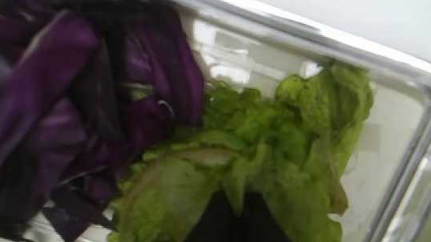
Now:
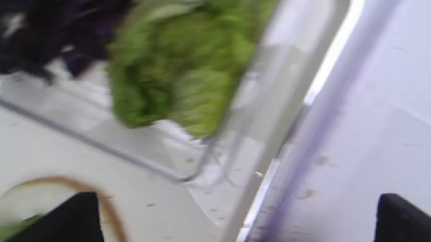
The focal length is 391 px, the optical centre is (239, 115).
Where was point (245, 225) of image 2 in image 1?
out of view
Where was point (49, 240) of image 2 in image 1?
on the gripper
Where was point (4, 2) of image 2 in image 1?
out of view
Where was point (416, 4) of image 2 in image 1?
out of view
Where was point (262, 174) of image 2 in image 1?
out of view
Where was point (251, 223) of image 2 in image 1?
out of view
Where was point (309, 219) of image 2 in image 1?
out of view
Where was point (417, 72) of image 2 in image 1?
out of view
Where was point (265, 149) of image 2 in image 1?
out of view
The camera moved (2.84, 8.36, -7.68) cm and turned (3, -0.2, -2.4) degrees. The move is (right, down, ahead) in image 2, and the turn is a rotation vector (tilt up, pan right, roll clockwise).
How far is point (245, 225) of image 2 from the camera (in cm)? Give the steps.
Match in image 1: out of view, so can't triangulate
Depth by eye ~ 25.6 cm
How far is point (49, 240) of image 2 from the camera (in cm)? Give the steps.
Match in image 1: it moves with the camera, so can't triangulate
Depth by eye ~ 9.0 cm
